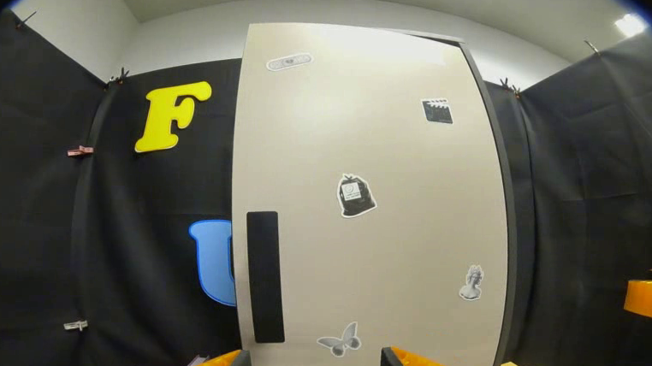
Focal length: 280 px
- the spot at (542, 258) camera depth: 76.8 centimetres
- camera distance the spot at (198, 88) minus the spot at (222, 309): 20.2 centimetres
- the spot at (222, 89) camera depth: 90.2 centimetres
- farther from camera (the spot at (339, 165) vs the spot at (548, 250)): the spot at (548, 250)
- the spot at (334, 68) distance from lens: 32.0 centimetres
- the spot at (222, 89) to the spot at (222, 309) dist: 85.0 centimetres
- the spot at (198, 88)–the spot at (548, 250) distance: 148.9 centimetres
